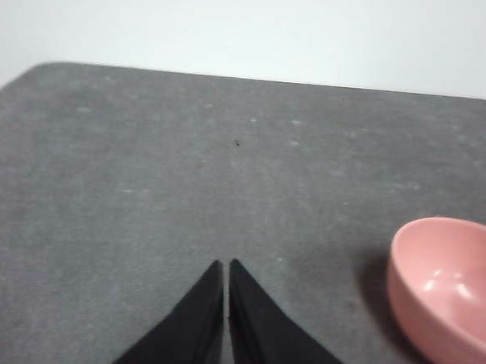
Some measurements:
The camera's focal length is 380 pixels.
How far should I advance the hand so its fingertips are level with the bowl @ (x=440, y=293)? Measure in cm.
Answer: 13.4 cm
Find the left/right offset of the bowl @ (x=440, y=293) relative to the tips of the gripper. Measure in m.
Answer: right by 0.161 m
